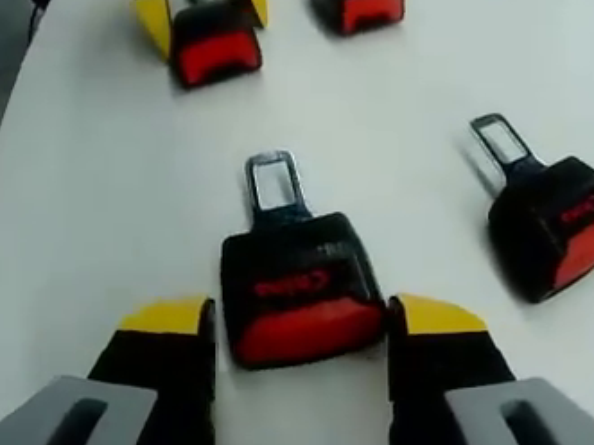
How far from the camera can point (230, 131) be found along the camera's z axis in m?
0.191

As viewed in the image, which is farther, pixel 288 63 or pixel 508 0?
pixel 508 0

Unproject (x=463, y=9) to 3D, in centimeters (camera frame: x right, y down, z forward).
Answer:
(13.3, -15.7, 23.9)

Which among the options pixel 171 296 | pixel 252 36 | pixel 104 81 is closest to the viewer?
pixel 171 296

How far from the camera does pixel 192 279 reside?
0.149 m

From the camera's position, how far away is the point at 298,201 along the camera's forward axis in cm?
15.6

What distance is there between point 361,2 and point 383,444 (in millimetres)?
234

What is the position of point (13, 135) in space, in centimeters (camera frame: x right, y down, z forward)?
(-20.1, -5.0, 21.0)

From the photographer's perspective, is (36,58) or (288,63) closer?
(288,63)

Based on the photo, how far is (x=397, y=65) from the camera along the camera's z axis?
0.208 meters

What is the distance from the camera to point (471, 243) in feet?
0.475

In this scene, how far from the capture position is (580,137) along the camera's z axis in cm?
16.5

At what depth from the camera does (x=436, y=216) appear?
154mm

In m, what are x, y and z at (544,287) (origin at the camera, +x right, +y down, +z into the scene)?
(0.090, 0.029, 0.117)

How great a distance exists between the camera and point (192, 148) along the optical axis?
18.7 centimetres

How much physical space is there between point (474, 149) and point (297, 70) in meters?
0.113

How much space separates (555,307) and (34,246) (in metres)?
0.236

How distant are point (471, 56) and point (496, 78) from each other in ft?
0.082

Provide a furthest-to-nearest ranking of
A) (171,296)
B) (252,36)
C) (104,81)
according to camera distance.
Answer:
(104,81) > (252,36) > (171,296)

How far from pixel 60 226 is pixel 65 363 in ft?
0.236

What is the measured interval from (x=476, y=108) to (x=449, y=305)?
131mm

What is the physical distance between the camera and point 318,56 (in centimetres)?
21.9

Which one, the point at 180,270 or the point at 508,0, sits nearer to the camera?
the point at 180,270
